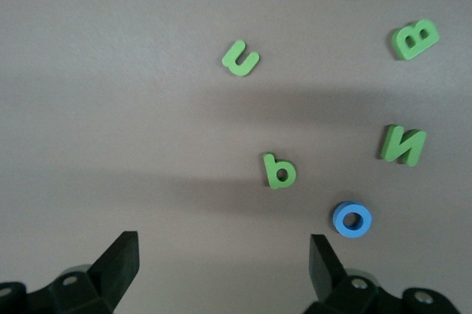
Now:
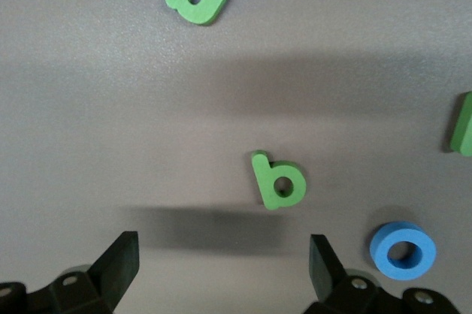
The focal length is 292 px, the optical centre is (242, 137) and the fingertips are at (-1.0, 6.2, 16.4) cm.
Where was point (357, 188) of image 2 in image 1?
[326, 178]
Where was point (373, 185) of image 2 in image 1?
[336, 177]
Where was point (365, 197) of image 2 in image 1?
[331, 184]
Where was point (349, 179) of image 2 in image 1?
[322, 173]
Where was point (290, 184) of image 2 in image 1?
[286, 173]
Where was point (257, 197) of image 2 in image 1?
[265, 181]
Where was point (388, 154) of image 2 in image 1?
[346, 158]
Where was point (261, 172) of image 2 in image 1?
[269, 165]
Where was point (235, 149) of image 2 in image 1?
[253, 150]
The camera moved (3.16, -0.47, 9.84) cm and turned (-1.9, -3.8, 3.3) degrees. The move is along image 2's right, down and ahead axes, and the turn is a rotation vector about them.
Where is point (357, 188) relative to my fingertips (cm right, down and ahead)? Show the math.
In image 1: (326, 178)
Lens distortion: small
Corrected for the turn = (326, 178) rotated by (1.9, 3.8, -3.3) degrees = (349, 163)
Parallax in y = 163 − 188 = -25 px
Pixels from centre = 163 − 137 = 26 px
Depth = (focal length × move down − pixels from centre × move ahead) / parallax = (292 × (-0.47) − 26 × 9.84) / (-25) = (-137.24 − 255.84) / (-25) = -393.08 / (-25) = 15.7 cm
Right of the camera = (x − centre x) × depth / focal length = (357 − 242) × 15.7 / 292 = 6.2 cm
Down from the camera = (y − centre y) × depth / focal length = (188 − 137) × 15.7 / 292 = 2.7 cm
From the fingertips = (right, down, depth) − fingertips = (6.2, 2.7, 15.7) − (-1.0, 6.2, 16.4) = (7.2, -3.5, -0.7) cm
Between the fingers? no
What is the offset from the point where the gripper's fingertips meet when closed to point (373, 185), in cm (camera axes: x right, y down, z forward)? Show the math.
In image 1: (336, 177)
Lens distortion: small
Corrected for the turn = (336, 177) rotated by (1.9, 3.8, -3.3) degrees = (359, 162)
Parallax in y = 162 − 185 = -23 px
Pixels from centre = 162 − 137 = 25 px
Depth = (focal length × move down − pixels from centre × move ahead) / parallax = (292 × (-0.47) − 25 × 9.84) / (-23) = (-137.24 − 246) / (-23) = -383.24 / (-23) = 16.7 cm
Right of the camera = (x − centre x) × depth / focal length = (373 − 242) × 16.7 / 292 = 7.5 cm
Down from the camera = (y − centre y) × depth / focal length = (185 − 137) × 16.7 / 292 = 2.7 cm
From the fingertips = (right, down, depth) − fingertips = (7.5, 2.7, 16.7) − (-1.0, 6.2, 16.4) = (8.5, -3.5, 0.3) cm
Between the fingers? no
